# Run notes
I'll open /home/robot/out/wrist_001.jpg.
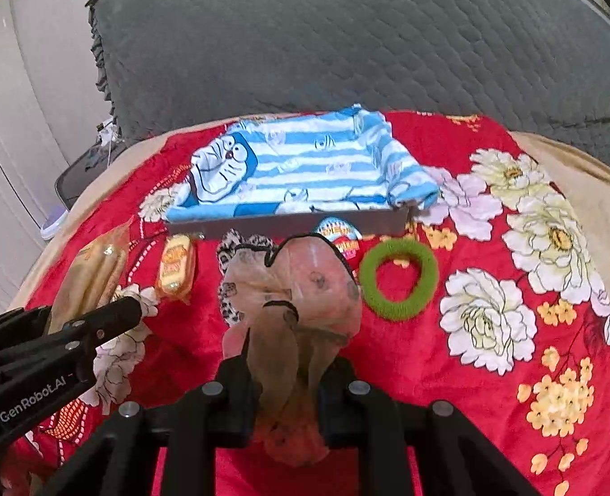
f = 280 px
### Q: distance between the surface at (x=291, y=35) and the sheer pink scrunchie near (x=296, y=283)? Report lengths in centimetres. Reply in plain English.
A straight line from the surface at (x=291, y=35) to the sheer pink scrunchie near (x=296, y=283) would be 68.6 centimetres long.

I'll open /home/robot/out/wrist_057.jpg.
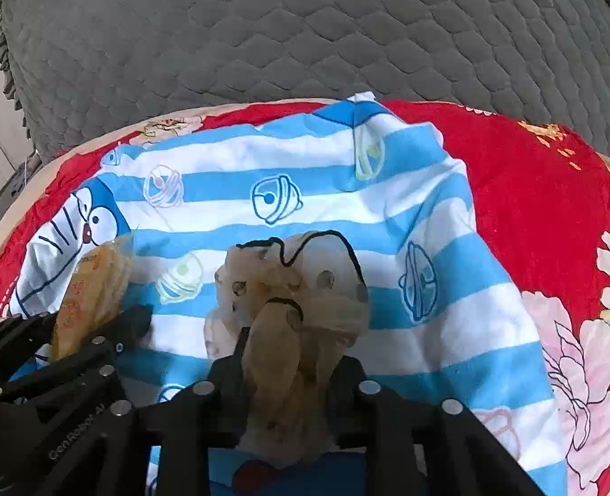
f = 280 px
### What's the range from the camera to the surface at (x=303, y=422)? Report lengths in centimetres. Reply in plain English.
The scene depth at the surface at (x=303, y=422) is 7.5 centimetres.

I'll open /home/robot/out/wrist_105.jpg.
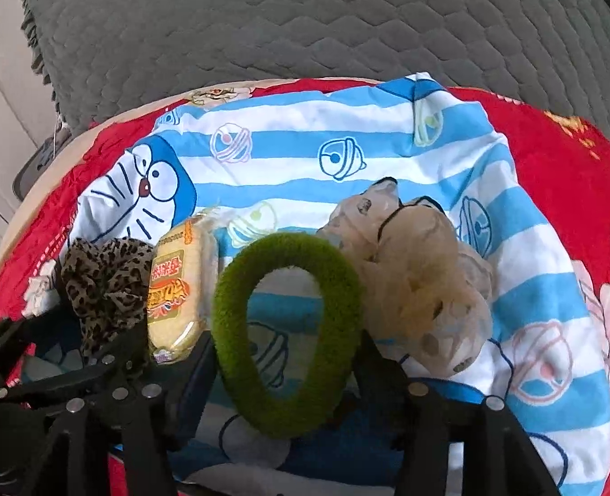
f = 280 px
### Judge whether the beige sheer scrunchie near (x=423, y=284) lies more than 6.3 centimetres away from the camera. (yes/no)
yes

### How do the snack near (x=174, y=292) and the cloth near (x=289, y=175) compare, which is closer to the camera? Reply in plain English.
The snack near (x=174, y=292) and the cloth near (x=289, y=175) differ in depth, and the closer of them is the snack.

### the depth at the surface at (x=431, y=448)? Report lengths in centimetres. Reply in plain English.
The range from the camera to the surface at (x=431, y=448) is 4.9 centimetres.

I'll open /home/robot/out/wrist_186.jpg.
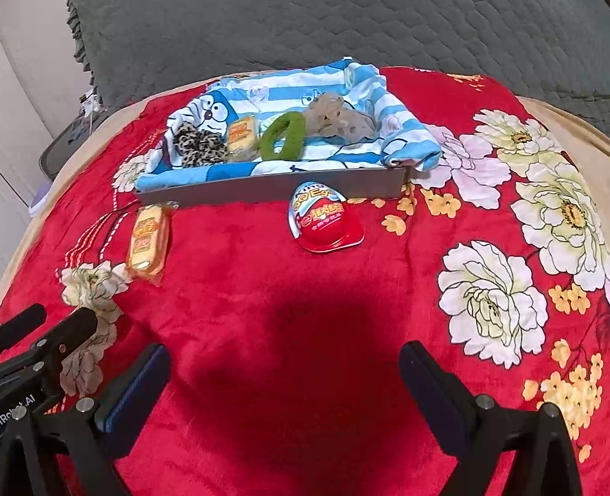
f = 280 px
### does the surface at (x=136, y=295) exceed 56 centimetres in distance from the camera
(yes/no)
no

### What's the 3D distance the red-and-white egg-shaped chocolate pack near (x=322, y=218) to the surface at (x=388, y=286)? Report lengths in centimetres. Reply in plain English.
From the red-and-white egg-shaped chocolate pack near (x=322, y=218) to the surface at (x=388, y=286) it is 7.4 centimetres.

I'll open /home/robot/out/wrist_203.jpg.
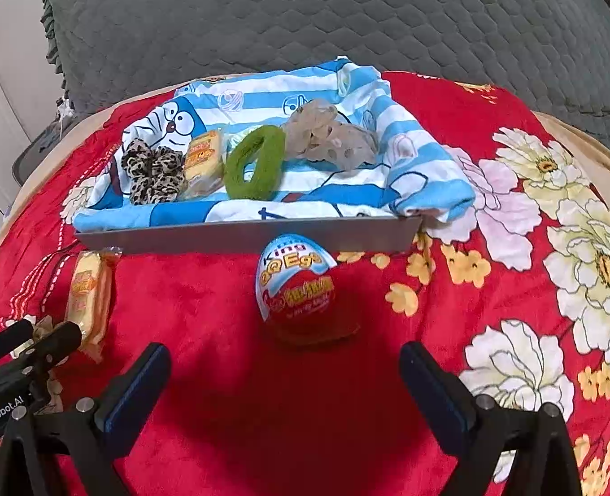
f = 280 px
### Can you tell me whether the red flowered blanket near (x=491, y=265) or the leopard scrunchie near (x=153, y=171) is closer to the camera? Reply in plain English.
Comparing the red flowered blanket near (x=491, y=265) with the leopard scrunchie near (x=153, y=171), the nearer to the camera is the red flowered blanket.

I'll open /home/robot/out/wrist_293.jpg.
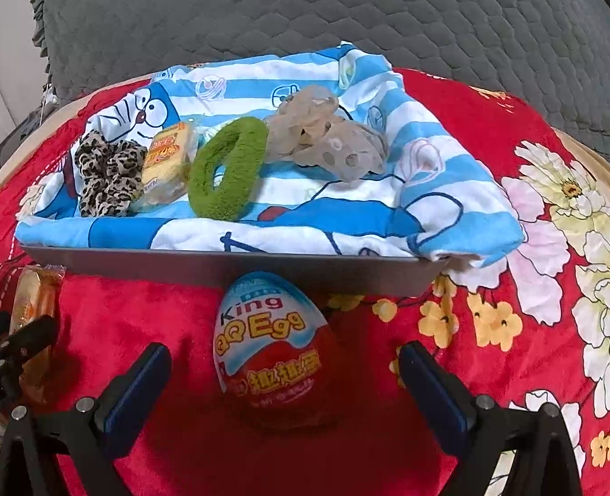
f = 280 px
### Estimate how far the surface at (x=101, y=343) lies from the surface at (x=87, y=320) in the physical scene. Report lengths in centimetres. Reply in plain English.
The surface at (x=101, y=343) lies at a distance from the surface at (x=87, y=320) of about 2.2 centimetres.

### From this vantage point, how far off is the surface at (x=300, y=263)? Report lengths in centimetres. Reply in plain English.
The distance between the lens and the surface at (x=300, y=263) is 12.5 centimetres.

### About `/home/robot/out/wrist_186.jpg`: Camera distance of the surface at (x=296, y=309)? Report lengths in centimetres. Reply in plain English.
In camera coordinates, the surface at (x=296, y=309) has a depth of 20.5 centimetres.

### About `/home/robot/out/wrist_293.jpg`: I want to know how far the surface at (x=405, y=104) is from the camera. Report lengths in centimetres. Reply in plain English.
Looking through the camera, the surface at (x=405, y=104) is about 17.1 centimetres away.

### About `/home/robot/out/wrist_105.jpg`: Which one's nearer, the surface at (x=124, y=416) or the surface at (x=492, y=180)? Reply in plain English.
Of the surface at (x=124, y=416) and the surface at (x=492, y=180), the lower depth value goes to the surface at (x=124, y=416).

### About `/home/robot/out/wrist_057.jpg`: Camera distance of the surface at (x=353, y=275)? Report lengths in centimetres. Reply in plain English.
Measured from the camera, the surface at (x=353, y=275) is 10.9 centimetres away.

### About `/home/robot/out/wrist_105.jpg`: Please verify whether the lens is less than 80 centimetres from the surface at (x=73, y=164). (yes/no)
yes

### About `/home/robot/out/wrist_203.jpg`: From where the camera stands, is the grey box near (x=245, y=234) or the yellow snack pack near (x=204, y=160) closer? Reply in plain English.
Comparing how far the grey box near (x=245, y=234) and the yellow snack pack near (x=204, y=160) are from the camera, the nearer is the grey box.

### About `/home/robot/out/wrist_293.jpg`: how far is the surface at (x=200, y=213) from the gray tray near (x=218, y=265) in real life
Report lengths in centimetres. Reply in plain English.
The distance from the gray tray near (x=218, y=265) to the surface at (x=200, y=213) is 5.1 centimetres.

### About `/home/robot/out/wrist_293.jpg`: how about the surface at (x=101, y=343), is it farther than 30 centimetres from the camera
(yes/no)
no

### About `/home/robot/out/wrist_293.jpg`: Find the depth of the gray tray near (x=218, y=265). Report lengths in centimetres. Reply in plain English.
The depth of the gray tray near (x=218, y=265) is 12.9 centimetres.

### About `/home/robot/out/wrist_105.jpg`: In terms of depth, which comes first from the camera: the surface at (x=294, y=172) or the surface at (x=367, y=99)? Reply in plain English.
Measured from the camera, the closer of the surface at (x=294, y=172) and the surface at (x=367, y=99) is the surface at (x=367, y=99).

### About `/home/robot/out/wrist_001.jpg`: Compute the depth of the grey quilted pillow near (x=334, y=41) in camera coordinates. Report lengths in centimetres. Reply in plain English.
The distance from the camera to the grey quilted pillow near (x=334, y=41) is 52.6 centimetres.

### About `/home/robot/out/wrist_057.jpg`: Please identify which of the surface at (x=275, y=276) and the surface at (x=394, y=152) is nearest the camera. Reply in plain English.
Between the surface at (x=394, y=152) and the surface at (x=275, y=276), the nearer to the camera turns out to be the surface at (x=275, y=276).

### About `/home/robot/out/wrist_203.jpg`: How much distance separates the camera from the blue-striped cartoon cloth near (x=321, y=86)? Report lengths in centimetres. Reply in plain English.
The range from the camera to the blue-striped cartoon cloth near (x=321, y=86) is 30.3 centimetres.

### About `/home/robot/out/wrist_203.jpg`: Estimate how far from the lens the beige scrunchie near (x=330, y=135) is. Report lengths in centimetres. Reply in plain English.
The beige scrunchie near (x=330, y=135) lies at roughly 21.0 centimetres from the camera.

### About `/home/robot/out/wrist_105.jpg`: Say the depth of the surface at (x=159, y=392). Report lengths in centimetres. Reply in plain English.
The camera sees the surface at (x=159, y=392) at a depth of 6.6 centimetres.

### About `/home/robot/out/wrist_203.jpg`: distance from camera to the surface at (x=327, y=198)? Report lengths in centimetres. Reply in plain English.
The distance from the camera to the surface at (x=327, y=198) is 22.2 centimetres.

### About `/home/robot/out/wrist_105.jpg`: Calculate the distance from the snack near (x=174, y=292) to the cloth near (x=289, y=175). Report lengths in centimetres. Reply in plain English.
Between the snack near (x=174, y=292) and the cloth near (x=289, y=175), the distance is 12.0 centimetres.

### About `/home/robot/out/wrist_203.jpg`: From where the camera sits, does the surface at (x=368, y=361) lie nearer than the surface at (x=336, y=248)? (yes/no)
yes

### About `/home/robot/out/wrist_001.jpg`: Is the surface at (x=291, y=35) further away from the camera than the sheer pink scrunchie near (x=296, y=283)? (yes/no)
yes

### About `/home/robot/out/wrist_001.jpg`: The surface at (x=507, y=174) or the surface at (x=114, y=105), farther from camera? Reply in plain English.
Of the surface at (x=507, y=174) and the surface at (x=114, y=105), the camera is farther from the surface at (x=114, y=105).

